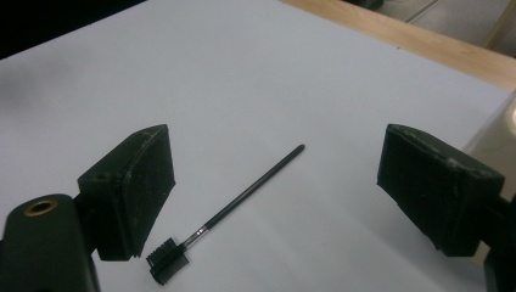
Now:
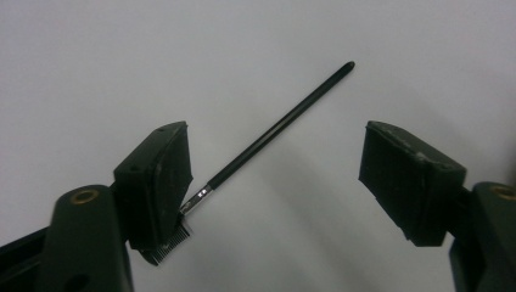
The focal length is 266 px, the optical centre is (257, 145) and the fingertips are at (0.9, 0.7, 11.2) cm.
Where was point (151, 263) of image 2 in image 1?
[159, 284]
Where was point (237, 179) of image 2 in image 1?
[229, 221]
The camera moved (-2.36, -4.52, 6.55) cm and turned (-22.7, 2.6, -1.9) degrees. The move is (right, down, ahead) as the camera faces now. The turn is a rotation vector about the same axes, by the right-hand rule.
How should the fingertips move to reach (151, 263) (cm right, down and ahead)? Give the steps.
Match in image 1: (159, 284)
Lens distortion: small
Without the rotation = (159, 284) rotated by (22.7, -2.6, 1.9) degrees = (154, 166)
Parallax in y = 166 - 263 = -97 px
Pixels from centre = 166 - 145 = 21 px
Depth = (focal length * move down - pixels from centre * move ahead) / parallax = (266 * (-4.52) - 21 * 6.55) / (-97) = (-1202.32 - 137.55) / (-97) = -1339.87 / (-97) = 13.8 cm
Right of the camera = (x - centre x) * depth / focal length = (151 - 257) * 13.8 / 266 = -5.5 cm
Down from the camera = (y - centre y) * depth / focal length = (263 - 145) * 13.8 / 266 = 6.1 cm
From the fingertips = (right, down, depth) - fingertips = (-5.5, 6.1, 13.8) - (0.9, 0.7, 11.2) = (-6.4, 5.4, 2.6) cm
Between the fingers? no
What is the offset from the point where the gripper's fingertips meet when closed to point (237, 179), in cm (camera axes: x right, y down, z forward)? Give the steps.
Match in image 1: (229, 221)
Lens distortion: small
Without the rotation = (229, 221) rotated by (22.7, -2.6, 1.9) degrees = (217, 112)
Parallax in y = 112 - 179 = -67 px
Pixels from centre = 112 - 145 = -33 px
Depth = (focal length * move down - pixels from centre * move ahead) / parallax = (266 * (-4.52) - (-33) * 6.55) / (-67) = (-1202.32 - (-216.15)) / (-67) = -986.17 / (-67) = 14.7 cm
Right of the camera = (x - centre x) * depth / focal length = (237 - 257) * 14.7 / 266 = -1.1 cm
Down from the camera = (y - centre y) * depth / focal length = (179 - 145) * 14.7 / 266 = 1.9 cm
From the fingertips = (right, down, depth) - fingertips = (-1.1, 1.9, 14.7) - (0.9, 0.7, 11.2) = (-2.0, 1.2, 3.5) cm
Between the fingers? no
